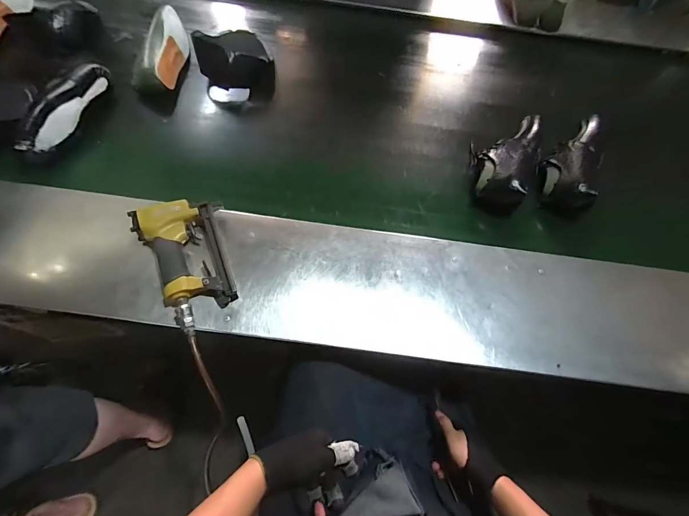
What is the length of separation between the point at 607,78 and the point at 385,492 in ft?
4.526

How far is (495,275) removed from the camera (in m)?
0.597

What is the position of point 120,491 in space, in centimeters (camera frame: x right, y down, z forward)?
(-64.7, 67.5, 98.8)

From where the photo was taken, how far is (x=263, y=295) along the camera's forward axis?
0.553 meters

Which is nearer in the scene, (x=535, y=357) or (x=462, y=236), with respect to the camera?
(x=535, y=357)

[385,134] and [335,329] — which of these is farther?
[385,134]

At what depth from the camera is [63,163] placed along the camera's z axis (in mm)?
678

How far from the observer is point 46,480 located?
904mm

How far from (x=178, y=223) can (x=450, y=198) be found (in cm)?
51.5

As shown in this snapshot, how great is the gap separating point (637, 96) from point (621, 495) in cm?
117.5

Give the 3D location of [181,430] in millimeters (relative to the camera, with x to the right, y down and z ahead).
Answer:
(-512, 543, 1071)

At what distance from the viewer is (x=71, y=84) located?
2.255 ft

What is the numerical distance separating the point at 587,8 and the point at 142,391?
6.951 feet

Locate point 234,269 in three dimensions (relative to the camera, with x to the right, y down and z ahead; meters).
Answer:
(-0.186, 0.019, 0.576)

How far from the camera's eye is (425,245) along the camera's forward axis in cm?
62.4

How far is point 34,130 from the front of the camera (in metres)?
0.624

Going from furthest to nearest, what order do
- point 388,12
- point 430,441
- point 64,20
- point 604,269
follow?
point 388,12 → point 64,20 → point 604,269 → point 430,441

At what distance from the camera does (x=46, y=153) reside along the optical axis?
651mm

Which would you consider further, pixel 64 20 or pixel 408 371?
pixel 64 20

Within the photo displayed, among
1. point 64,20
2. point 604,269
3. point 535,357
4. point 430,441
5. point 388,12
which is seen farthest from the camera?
point 388,12

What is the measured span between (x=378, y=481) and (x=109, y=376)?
36.73 inches

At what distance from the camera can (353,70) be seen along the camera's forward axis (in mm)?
1325

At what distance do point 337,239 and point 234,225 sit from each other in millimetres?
186
